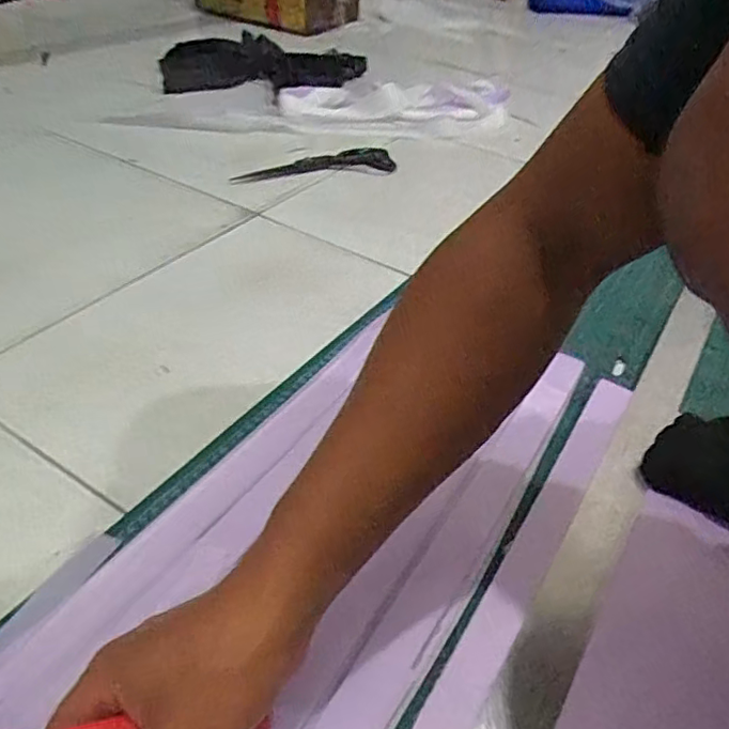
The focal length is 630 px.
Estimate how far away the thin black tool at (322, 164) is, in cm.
90.1
